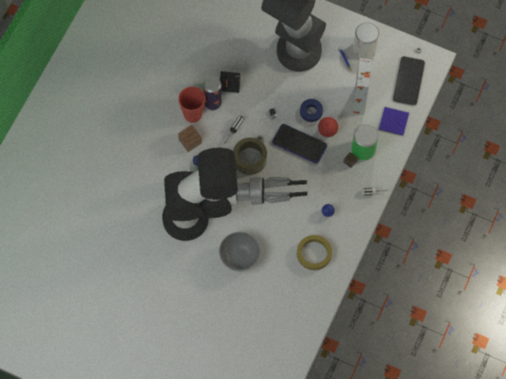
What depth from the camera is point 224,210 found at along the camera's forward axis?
14.286 ft

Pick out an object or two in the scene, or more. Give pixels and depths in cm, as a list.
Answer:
- box (361, 86): 447.7 cm

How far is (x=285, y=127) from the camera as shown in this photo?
4621mm

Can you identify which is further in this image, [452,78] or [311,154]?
[452,78]

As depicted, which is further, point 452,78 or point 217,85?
point 452,78

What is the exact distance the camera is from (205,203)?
14.163ft

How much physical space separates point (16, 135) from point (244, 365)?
1.004 meters

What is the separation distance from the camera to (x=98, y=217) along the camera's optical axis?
14.809ft

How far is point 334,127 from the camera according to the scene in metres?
4.575

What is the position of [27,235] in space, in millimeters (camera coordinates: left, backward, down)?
(669, -4490, 137)

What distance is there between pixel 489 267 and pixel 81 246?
164.2 cm

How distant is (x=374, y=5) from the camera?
581.1 cm

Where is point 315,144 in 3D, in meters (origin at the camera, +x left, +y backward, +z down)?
(-0.191, -4.601, -0.138)

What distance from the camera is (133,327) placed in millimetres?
4384

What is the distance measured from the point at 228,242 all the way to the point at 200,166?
358mm

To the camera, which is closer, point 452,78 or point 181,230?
point 181,230

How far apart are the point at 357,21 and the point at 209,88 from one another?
567 mm

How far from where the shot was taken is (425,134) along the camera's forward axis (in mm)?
5605
